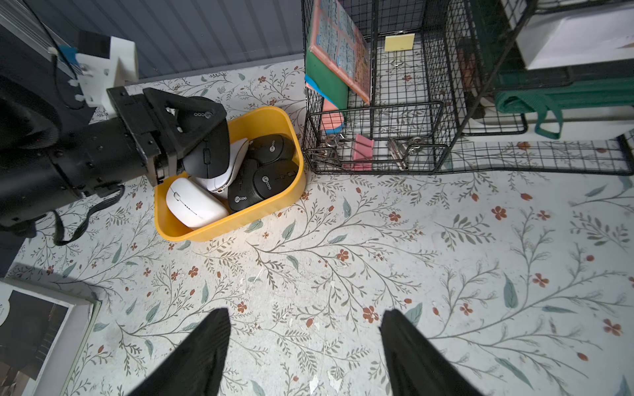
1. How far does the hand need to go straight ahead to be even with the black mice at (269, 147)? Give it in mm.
314 mm along the approach axis.
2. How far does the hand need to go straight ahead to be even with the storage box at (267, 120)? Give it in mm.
339 mm along the approach axis.
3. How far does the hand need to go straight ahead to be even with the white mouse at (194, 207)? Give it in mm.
241 mm along the approach axis.
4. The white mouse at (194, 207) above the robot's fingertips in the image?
Yes.
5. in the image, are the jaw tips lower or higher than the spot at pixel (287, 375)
The jaw tips are higher in the image.
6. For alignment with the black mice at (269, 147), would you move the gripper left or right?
left
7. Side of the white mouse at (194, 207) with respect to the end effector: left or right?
Pretty sure it's left.
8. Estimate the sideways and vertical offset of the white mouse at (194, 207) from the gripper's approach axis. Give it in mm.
It's 179 mm left and 86 mm down.
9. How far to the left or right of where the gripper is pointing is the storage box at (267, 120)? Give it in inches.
It comes to 3 in left.
